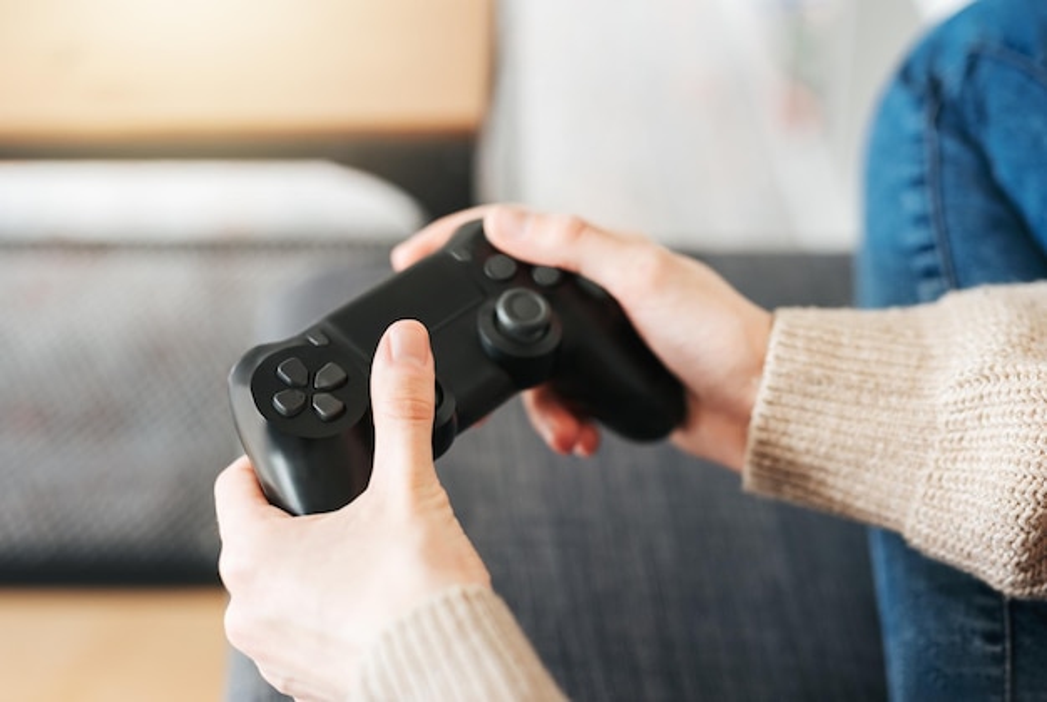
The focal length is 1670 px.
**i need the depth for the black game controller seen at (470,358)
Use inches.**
21.9

